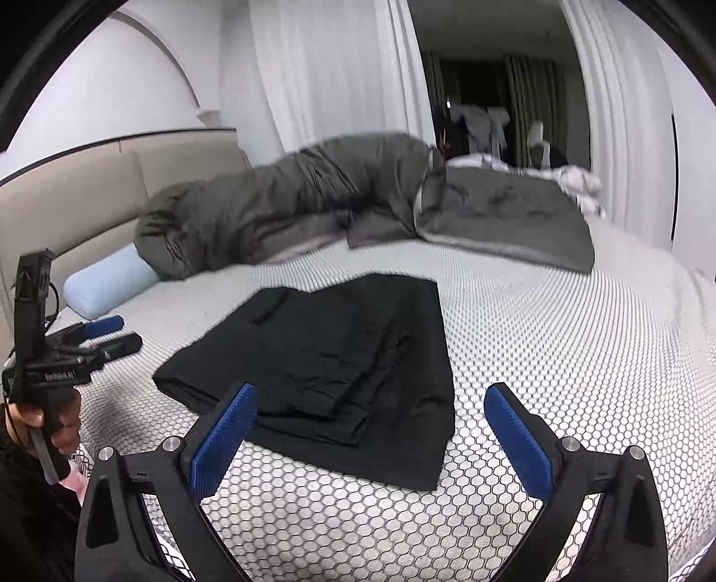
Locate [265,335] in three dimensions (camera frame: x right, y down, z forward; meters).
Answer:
(-0.123, 0.032, 0.307)

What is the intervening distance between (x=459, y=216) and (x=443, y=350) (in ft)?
1.87

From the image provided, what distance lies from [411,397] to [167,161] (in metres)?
1.66

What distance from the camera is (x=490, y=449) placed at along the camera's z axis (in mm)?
187

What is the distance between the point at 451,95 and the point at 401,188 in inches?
122.96

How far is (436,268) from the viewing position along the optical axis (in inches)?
21.37

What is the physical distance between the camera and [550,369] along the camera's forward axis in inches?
9.98

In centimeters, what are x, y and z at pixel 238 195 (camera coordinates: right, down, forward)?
(-38.4, -32.7, 68.8)

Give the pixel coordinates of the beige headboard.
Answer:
(90, 202)

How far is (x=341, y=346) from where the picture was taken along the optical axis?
271mm

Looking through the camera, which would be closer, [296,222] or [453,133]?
[296,222]

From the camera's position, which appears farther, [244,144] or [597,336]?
[244,144]

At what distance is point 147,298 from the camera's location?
0.62 meters

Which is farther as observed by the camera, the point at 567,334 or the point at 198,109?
the point at 198,109

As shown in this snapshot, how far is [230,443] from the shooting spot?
7.7 centimetres

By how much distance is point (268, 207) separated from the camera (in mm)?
714

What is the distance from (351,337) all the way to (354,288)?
11.5 cm

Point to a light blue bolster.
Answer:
(108, 280)

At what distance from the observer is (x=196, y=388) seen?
23.8 cm
